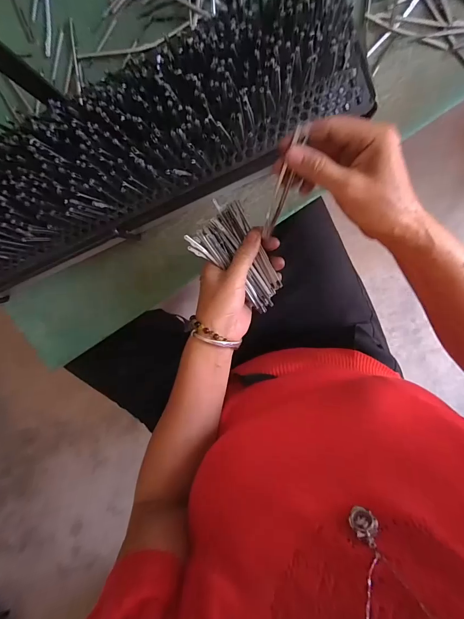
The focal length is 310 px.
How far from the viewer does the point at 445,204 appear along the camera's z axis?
3.247 ft

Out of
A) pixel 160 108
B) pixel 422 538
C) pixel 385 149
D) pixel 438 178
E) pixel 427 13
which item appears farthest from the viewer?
pixel 438 178

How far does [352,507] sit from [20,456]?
1436 millimetres

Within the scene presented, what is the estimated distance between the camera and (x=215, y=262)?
0.338 m

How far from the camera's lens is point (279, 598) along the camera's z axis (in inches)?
7.39

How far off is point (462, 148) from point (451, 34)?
2.404 ft

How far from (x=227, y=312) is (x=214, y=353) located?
48 mm

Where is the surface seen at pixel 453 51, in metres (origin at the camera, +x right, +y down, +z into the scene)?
(0.262, -0.305, 0.372)

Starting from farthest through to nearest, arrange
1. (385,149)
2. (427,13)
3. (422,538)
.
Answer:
1. (427,13)
2. (385,149)
3. (422,538)

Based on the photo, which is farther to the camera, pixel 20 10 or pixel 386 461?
pixel 20 10

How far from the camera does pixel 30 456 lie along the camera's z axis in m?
1.245

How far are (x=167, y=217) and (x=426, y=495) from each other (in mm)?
390

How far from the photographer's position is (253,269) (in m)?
0.341

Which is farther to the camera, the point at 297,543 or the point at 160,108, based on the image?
the point at 160,108

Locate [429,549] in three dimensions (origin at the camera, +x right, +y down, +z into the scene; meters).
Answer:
(0.111, 0.135, 0.178)

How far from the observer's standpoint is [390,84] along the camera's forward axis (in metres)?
0.382

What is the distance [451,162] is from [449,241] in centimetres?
91.5

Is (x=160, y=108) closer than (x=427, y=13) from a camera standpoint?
Yes

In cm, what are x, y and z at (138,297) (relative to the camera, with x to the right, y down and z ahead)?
(-13.3, -1.7, 44.9)

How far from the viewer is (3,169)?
0.313m

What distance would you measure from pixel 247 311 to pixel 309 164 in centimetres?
16.4

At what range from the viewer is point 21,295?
0.457 metres

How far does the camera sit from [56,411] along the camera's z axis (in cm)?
117.8
